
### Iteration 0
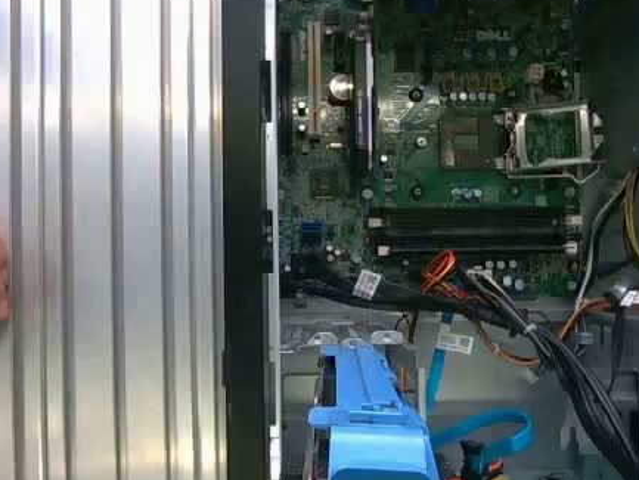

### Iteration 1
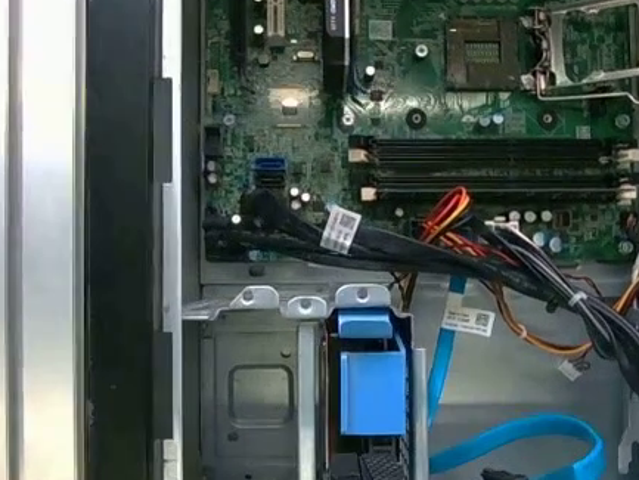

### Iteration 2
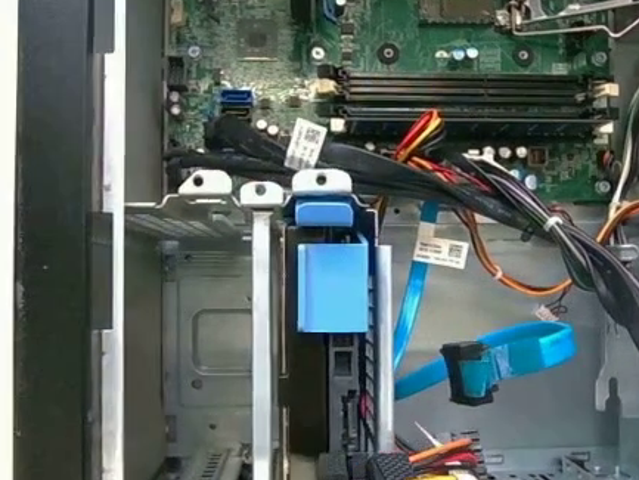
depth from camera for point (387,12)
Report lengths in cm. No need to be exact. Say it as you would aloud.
thirty-two centimetres
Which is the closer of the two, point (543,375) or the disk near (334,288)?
the disk near (334,288)
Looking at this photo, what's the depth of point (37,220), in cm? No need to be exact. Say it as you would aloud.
fifteen centimetres
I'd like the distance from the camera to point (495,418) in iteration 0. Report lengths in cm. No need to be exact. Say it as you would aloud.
thirty-four centimetres
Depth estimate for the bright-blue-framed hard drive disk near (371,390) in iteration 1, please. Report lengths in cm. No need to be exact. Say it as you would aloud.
eighteen centimetres
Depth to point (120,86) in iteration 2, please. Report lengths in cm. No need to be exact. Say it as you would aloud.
sixteen centimetres
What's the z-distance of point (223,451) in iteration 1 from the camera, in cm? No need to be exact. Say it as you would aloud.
thirty-three centimetres
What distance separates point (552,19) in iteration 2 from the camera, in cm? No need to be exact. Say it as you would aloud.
thirty-two centimetres
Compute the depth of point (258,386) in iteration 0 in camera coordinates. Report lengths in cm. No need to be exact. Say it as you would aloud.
twenty-nine centimetres
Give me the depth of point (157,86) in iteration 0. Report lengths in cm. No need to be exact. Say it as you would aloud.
forty-seven centimetres
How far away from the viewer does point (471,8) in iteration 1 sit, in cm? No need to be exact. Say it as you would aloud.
thirty-four centimetres
